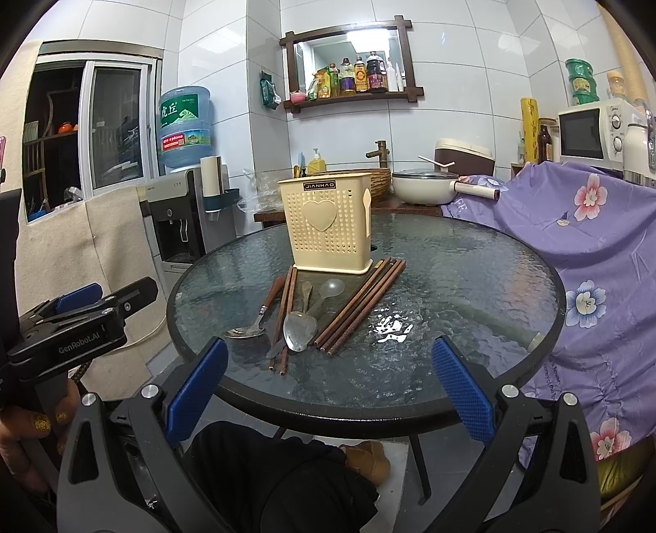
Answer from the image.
Depth to the surface at (515, 156), please. Round it. Reply in plain English.

Close to 40 in.

I need the actual distance from the surface at (251, 439) to the surface at (435, 79), not the on-screen one. Round it. Reply in plain English.

Best guess: 63 in.

The surface at (251, 439) and the surface at (435, 79): which is further from the camera? Reply in plain English.

That's the surface at (435, 79).

I need to know: is the surface at (224, 161) over 70 in from the camera?

No

Tell me how far into the scene the surface at (485, 155) sits, measured from the camera. Round it. Reply in plain English.

Close to 36 in.

What depth does the camera see the surface at (361, 325) at? Round it. Reply in plain English.

Roughly 11 in from the viewpoint.

how far away is the surface at (460, 364) from the camera in this shot
Round it. Reply in plain English.

Looks like 3 in.

For the log: distance between the surface at (361, 325) and the surface at (460, 364)? Round it. Reply in plain English.

Straight line: 8 in.

